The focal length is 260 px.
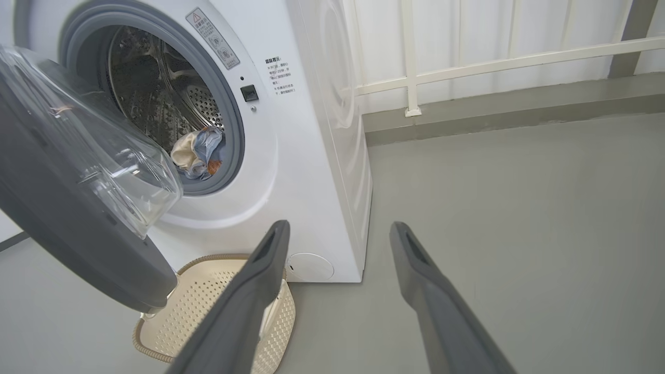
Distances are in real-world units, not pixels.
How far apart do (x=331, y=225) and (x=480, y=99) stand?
953mm

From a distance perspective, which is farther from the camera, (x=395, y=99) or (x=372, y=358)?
(x=395, y=99)

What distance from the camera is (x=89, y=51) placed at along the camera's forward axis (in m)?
0.369

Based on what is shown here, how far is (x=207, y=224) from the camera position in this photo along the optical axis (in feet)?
1.730

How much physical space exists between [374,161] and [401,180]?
0.175 meters

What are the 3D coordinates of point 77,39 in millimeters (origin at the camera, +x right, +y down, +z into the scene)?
(-355, -203, 330)

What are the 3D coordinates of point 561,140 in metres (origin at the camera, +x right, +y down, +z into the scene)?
(0.769, -0.151, 0.824)

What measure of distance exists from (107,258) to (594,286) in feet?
2.296

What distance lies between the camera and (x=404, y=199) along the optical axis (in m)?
0.755

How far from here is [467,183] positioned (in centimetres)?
75.8

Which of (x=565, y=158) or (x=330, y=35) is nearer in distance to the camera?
(x=330, y=35)

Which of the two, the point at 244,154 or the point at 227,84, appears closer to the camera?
the point at 227,84

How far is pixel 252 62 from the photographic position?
0.329m

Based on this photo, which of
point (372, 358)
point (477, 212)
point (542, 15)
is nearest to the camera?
point (372, 358)

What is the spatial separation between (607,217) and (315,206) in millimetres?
652

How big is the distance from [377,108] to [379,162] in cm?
27.5

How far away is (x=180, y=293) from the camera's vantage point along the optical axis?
542 mm

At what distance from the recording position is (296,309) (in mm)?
540

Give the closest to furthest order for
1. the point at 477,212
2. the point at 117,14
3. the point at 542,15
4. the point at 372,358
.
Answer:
the point at 117,14 → the point at 372,358 → the point at 477,212 → the point at 542,15

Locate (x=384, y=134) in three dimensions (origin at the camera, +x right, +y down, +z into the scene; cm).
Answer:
(20.9, -20.4, 101.1)

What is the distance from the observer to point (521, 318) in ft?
1.379

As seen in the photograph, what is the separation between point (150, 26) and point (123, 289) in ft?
1.041

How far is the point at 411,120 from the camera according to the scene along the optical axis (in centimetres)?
101.1
